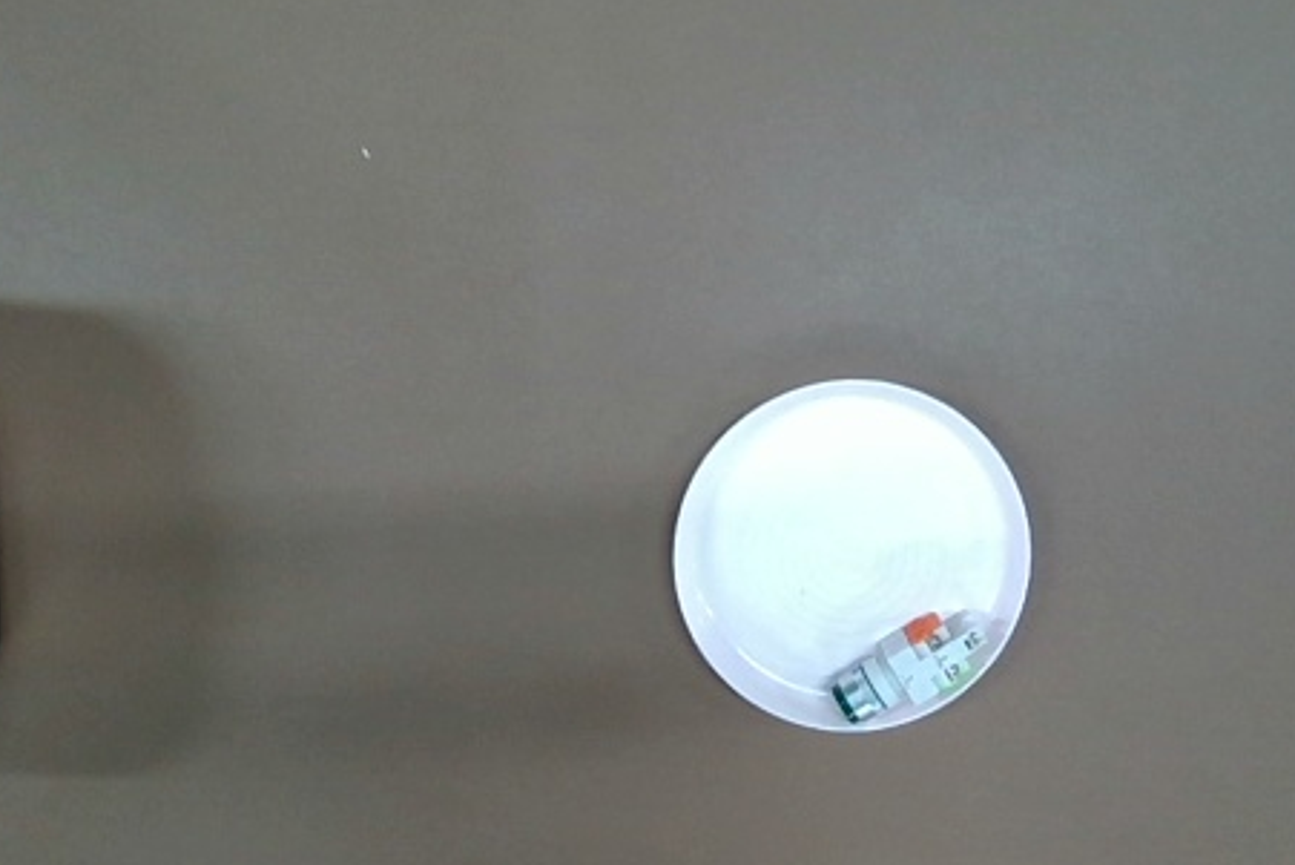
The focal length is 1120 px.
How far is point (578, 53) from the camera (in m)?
0.549
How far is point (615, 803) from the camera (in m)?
0.621
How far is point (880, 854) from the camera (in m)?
0.623
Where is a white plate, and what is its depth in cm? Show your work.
Pixel: (848, 512)
Edge pixels: (676, 556), (1029, 556)
Span in the image = 1029 - 676 = 353 px
Real span: about 18.4 cm
Distance from the camera = focal length * real span / span in the image = 1120 * 18.4 / 353 = 58.4 cm
